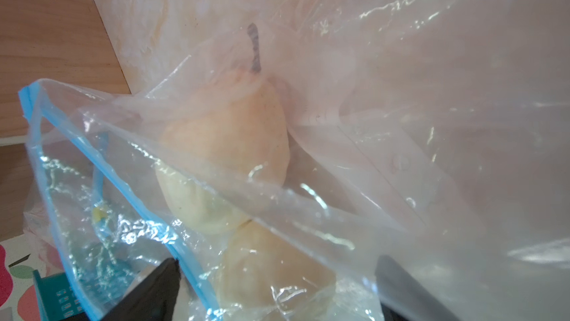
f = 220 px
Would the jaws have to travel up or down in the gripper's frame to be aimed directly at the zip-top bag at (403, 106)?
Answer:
Up.
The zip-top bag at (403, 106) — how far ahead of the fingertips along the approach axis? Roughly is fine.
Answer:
4 centimeters.
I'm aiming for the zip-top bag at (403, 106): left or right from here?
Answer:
Right.
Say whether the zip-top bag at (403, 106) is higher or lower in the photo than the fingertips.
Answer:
Higher.
